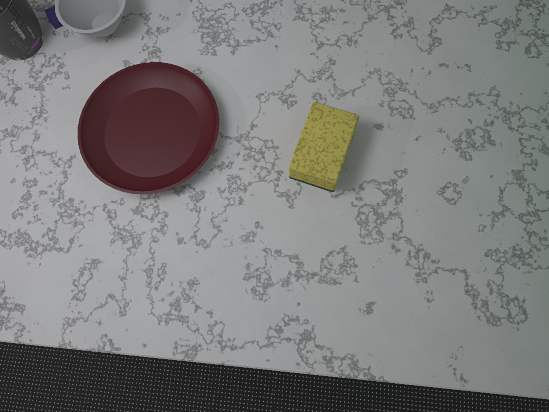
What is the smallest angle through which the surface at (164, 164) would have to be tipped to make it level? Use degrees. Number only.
0
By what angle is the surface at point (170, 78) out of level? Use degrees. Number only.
33
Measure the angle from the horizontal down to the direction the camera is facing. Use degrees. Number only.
75
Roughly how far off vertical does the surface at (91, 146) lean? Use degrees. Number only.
55
